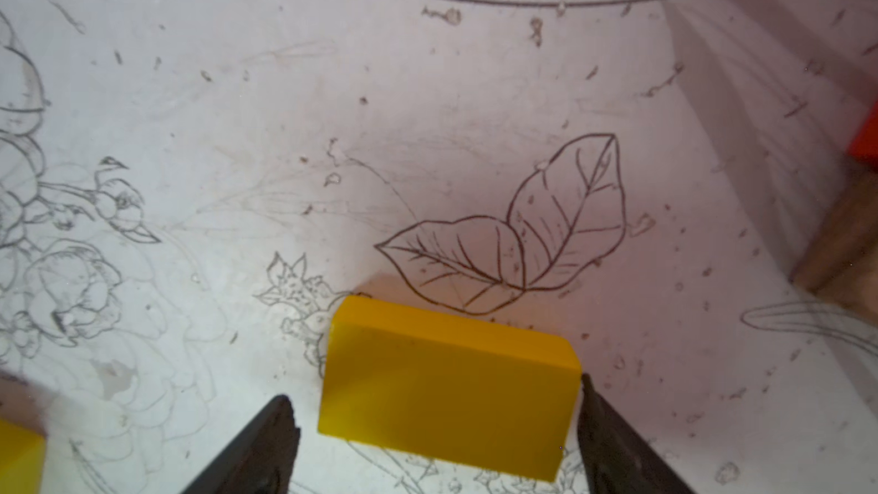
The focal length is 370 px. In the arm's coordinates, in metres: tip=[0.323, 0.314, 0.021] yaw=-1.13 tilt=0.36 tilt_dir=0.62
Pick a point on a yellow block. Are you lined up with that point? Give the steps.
Yellow block: pixel (460, 390)
Where the gripper would land: (436, 418)
Error right in the image ≈ 0.006 m
Error up in the image ≈ 0.010 m
Image right, in the arm's axes = (cos(yaw), sin(yaw)) = (cos(-1.13), sin(-1.13)) = (0.427, -0.904)
Image up, in the arm's axes = (-sin(yaw), cos(yaw)) = (0.904, 0.427)
Move = error right × image right + error up × image up = 0.006 × (0.427, -0.904) + 0.010 × (0.904, 0.427) = (0.012, -0.001) m
Goal = tip + move = (0.323, 0.314) + (0.012, -0.001) = (0.335, 0.313) m
Distance to move = √(0.012² + (-0.001)²) = 0.012 m
Lined up (within 0.02 m)? 0.012 < 0.02, so yes
